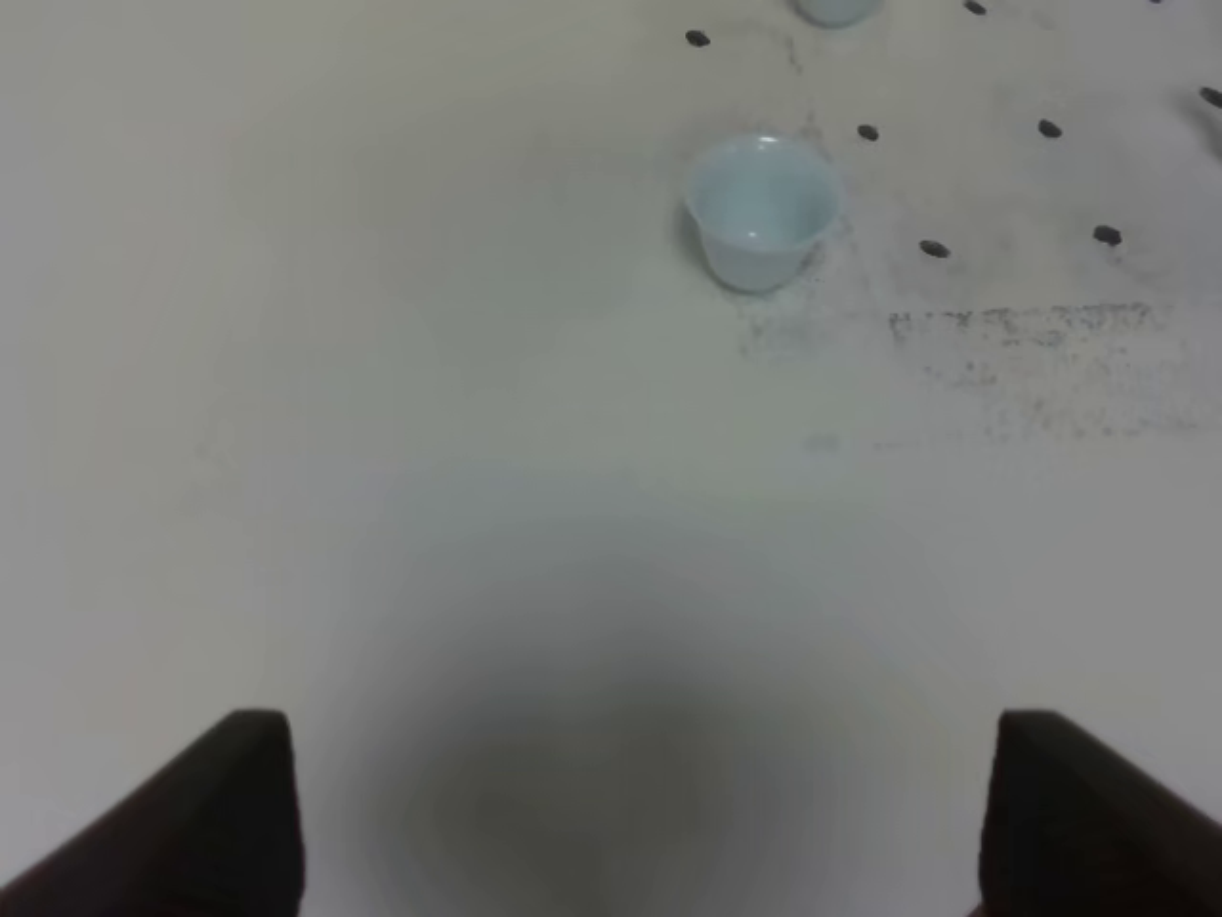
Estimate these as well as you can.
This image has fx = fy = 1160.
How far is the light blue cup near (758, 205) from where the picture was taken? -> 449 millimeters
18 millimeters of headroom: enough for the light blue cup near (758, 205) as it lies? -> no
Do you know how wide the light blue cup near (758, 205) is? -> 56 millimeters
